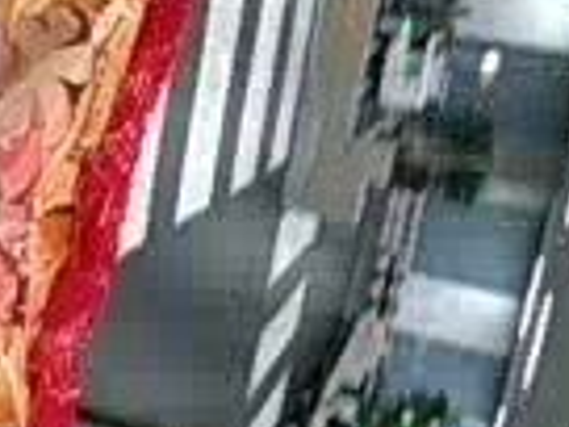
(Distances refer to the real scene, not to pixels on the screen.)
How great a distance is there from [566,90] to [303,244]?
8.153 m

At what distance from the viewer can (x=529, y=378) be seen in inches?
482.19

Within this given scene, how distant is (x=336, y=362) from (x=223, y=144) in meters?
7.303

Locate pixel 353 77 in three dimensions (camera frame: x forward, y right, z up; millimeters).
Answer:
(7322, 506, 1072)

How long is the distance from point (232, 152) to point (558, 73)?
36.093 feet

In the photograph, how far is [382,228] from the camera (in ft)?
50.716

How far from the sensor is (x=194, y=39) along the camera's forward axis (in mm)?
3835

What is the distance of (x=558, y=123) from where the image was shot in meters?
14.995

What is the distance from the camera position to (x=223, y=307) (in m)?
5.578

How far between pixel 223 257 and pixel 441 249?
1080.0cm

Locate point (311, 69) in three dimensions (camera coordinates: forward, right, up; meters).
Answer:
(6.677, 0.169, 1.045)

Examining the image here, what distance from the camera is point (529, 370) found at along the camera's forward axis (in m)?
12.484

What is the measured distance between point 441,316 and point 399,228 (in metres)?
1.594

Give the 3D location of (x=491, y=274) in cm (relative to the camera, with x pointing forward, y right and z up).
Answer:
(1555.4, 322.4, -96.5)

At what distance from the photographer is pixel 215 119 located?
446.2 centimetres

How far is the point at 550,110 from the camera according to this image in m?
14.996

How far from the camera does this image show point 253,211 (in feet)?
19.210
